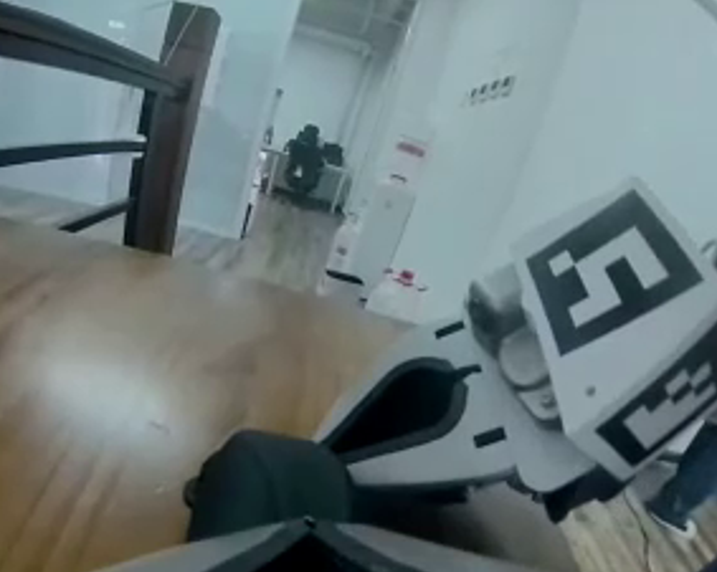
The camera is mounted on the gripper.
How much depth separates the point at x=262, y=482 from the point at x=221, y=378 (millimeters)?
122 millimetres
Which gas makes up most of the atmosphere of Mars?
Carbon dioxide
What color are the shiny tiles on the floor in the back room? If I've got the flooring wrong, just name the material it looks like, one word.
Wood
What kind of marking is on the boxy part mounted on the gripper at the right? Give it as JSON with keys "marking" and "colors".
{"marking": "square fiducial-style tags", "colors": ["black", "white"]}
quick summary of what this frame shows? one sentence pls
A tilted gripper-camera view over a wooden surface, with a gripper carrying printed markers on the right and an office area with a chair and desk in the background.
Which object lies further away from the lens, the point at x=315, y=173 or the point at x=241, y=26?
the point at x=315, y=173
